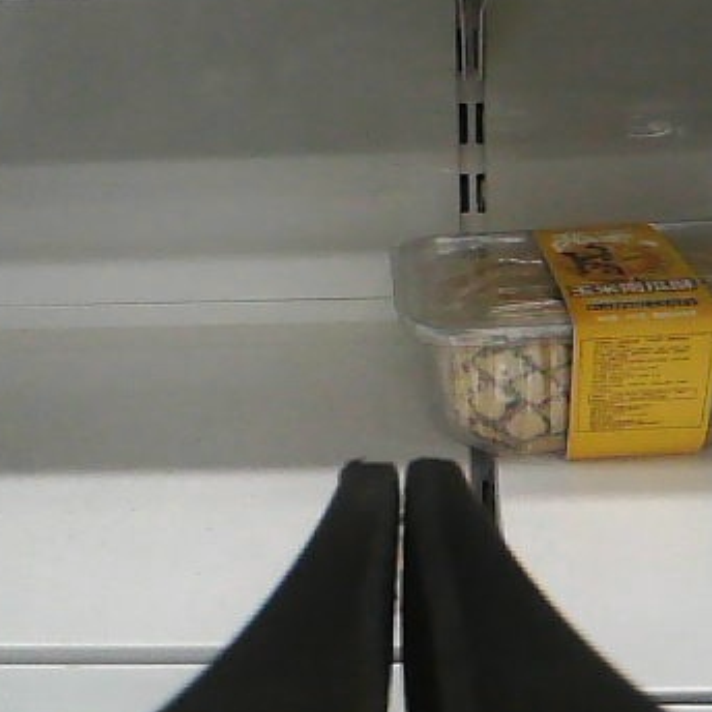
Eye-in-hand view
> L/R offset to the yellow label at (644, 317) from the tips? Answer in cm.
Right by 12.4 centimetres.
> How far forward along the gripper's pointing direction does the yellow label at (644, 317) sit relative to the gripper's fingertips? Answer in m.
Approximately 0.364 metres.
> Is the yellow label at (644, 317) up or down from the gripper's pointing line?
Down.
